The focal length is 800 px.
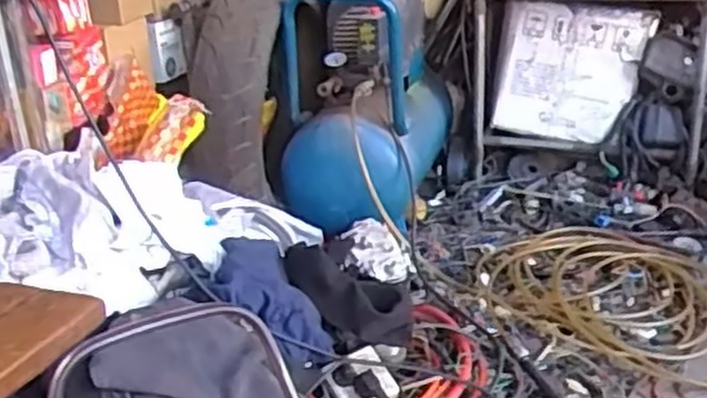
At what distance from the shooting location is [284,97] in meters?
1.599

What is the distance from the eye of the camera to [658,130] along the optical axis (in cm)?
173.8

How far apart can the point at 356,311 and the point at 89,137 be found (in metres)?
0.516

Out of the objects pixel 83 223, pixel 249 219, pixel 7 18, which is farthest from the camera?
pixel 249 219

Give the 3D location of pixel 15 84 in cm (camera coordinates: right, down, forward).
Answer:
(-49.7, -16.7, 118.7)

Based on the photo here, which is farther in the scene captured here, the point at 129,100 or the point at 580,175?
the point at 580,175

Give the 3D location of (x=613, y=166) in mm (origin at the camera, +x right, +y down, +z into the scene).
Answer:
(583, -73, 1800)

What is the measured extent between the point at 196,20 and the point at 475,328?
77.3 centimetres

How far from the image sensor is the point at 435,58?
2142mm

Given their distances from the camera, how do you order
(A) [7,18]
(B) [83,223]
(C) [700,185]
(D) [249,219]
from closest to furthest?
(B) [83,223] < (A) [7,18] < (D) [249,219] < (C) [700,185]

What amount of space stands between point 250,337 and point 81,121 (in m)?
0.510

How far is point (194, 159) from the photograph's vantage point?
150.5 cm

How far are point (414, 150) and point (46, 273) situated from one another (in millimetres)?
824

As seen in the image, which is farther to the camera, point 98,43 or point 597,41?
point 597,41

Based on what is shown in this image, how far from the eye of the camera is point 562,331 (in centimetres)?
132.9

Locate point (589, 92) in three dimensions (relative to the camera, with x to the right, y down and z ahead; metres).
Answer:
(0.520, -0.235, 1.773)

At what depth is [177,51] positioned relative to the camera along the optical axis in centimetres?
155.6

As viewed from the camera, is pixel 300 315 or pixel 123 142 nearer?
pixel 300 315

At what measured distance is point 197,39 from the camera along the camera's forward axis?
5.064 feet

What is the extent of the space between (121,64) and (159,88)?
0.441ft

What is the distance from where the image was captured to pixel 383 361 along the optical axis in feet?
3.888

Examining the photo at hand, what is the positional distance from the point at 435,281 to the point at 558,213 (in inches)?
15.65

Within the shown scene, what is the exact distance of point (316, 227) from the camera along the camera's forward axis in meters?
1.573
